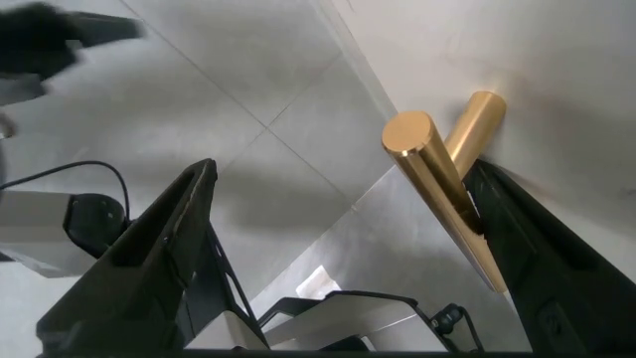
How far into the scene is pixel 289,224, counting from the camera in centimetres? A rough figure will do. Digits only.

83

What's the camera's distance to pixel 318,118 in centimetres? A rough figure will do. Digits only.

67

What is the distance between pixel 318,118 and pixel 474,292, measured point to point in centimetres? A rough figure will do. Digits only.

47

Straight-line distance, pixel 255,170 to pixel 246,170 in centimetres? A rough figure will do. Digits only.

2

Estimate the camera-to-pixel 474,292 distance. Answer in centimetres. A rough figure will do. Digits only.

65

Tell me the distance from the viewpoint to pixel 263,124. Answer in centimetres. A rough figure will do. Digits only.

62

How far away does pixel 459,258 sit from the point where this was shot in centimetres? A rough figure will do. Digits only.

70

